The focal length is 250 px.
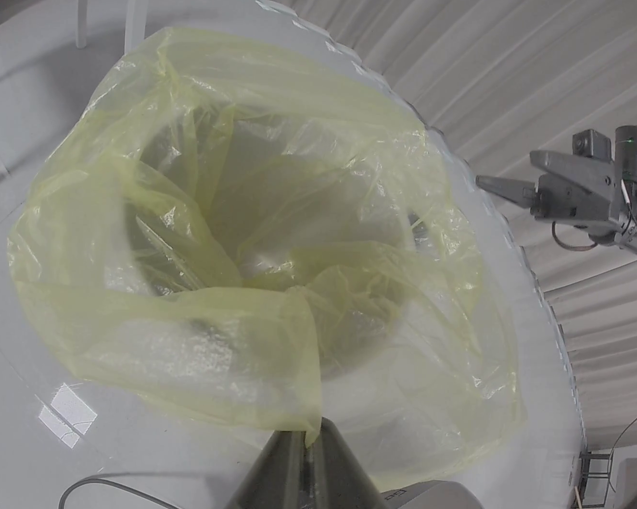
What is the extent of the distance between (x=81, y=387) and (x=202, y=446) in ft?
0.589

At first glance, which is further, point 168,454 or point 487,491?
point 487,491

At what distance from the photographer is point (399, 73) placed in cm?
100.2

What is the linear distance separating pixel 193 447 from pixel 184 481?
0.168 feet

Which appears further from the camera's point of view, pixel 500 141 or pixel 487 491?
pixel 500 141

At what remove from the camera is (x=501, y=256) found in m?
1.021

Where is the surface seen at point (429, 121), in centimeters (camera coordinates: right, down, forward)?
(51.7, -62.8, 106.9)

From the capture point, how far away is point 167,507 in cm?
18.0

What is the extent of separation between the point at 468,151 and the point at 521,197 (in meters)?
1.112

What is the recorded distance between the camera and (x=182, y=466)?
22.2 centimetres

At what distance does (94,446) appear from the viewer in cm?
17.6

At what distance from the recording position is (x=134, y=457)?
0.648 feet

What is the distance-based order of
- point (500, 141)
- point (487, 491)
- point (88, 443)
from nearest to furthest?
point (88, 443) < point (487, 491) < point (500, 141)

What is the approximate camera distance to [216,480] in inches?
9.17

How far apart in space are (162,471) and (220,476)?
7.9 centimetres

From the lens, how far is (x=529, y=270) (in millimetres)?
1266

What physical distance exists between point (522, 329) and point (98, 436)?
140.7 centimetres

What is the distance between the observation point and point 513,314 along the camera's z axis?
89.4 cm

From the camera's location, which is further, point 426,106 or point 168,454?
point 426,106

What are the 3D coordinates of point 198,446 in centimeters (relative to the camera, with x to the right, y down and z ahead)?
(-15.6, 24.9, 24.5)

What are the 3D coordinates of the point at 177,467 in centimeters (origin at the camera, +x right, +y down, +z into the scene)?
(-18.0, 27.0, 21.8)

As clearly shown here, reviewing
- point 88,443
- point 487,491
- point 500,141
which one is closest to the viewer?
point 88,443

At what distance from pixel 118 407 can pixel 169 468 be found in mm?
105
